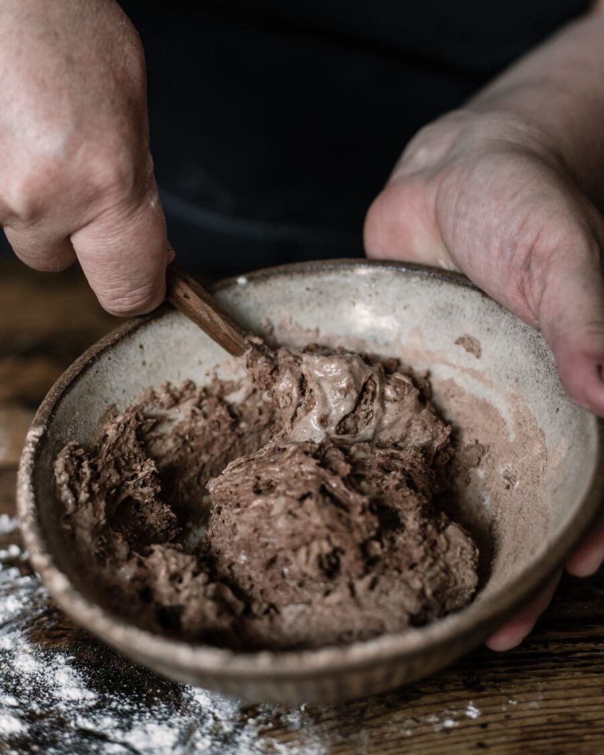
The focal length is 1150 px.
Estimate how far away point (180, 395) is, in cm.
36.2
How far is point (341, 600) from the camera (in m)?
0.292
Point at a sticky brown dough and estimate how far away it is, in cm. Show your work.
Position in the image: (272, 507)
Endpoints: (67, 507), (457, 525)
Apparent span = sqrt((457 - 67)^2 + (525 - 507)^2) = 390 px
Real span: about 10.7 cm
Distance from the camera = focal length * real span / apparent span = 1150 * 10.7 / 390 = 31.6 cm
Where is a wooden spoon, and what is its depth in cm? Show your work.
Position in the image: (209, 313)
Endpoints: (166, 275), (265, 351)
Apparent span = sqrt((265 - 166)^2 + (351 - 275)^2) = 125 px
Real span: about 3.8 cm
Distance from the camera = focal length * real span / apparent span = 1150 * 3.8 / 125 = 35.0 cm
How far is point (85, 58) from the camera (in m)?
0.297
